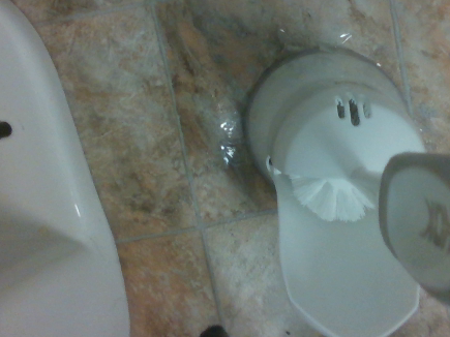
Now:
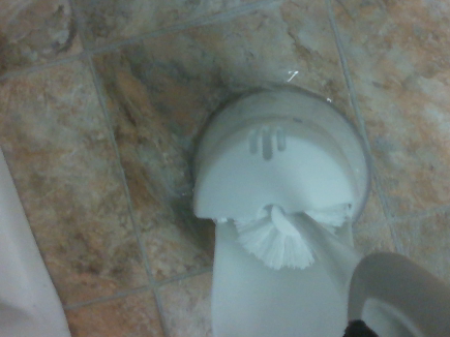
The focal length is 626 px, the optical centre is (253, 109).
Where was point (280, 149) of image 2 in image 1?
[367, 116]
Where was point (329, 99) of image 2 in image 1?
[378, 64]
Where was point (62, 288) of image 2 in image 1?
[114, 221]
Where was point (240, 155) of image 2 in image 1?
[329, 119]
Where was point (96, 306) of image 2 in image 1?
[145, 239]
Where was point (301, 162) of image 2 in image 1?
[386, 129]
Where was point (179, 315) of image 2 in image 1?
[222, 252]
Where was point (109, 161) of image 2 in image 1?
[165, 107]
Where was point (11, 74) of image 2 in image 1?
[76, 16]
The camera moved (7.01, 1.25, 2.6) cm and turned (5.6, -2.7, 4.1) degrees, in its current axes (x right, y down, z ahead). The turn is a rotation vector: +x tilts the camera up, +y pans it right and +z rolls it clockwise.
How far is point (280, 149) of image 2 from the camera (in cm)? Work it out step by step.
In image 1: (367, 116)
Lens distortion: small
With the camera's turn undone = (367, 116) rotated by (-5.6, 2.7, -4.1) degrees = (401, 168)
Shift in x = 401 - 280 = 121 px
Pixels from centre = 401 - 253 = 148 px
Depth = (focal length * move right - pixels from centre * move ahead) / shift = (626 * 7.01 - 148 * 2.6) / 121 = (4388.26 - 384.8) / 121 = 4003.46 / 121 = 33.1 cm
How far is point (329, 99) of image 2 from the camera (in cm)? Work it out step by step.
In image 1: (378, 64)
Lens distortion: small
With the camera's turn undone = (378, 64) rotated by (-5.6, 2.7, -4.1) degrees = (407, 115)
Shift in x = 407 - 329 = 78 px
Pixels from centre = 407 - 253 = 154 px
Depth = (focal length * move right - pixels from centre * move ahead) / shift = (626 * 7.01 - 154 * 2.6) / 78 = (4388.26 - 400.4) / 78 = 3987.86 / 78 = 51.1 cm
